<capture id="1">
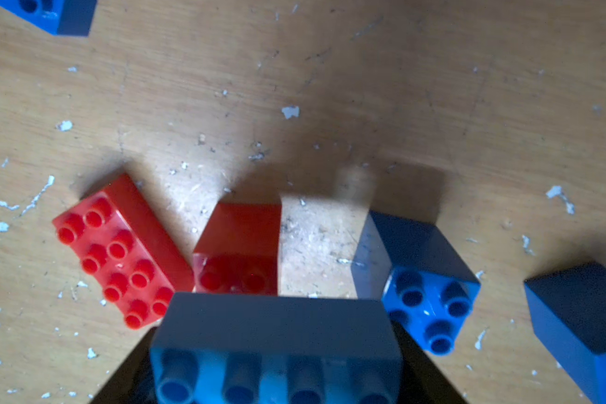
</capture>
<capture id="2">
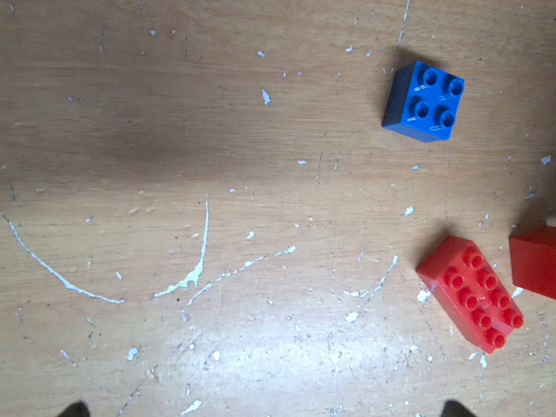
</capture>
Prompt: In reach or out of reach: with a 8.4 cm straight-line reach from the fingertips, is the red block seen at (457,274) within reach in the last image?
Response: No.

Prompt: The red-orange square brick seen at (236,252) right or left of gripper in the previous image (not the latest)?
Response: Left.

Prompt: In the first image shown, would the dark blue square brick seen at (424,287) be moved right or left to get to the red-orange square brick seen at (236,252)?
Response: Left.

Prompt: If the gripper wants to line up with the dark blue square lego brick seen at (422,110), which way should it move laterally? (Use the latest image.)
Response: Right.

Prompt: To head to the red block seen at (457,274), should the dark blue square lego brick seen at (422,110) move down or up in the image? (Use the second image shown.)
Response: Down.

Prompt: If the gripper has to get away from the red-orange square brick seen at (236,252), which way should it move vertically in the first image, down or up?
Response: Down.

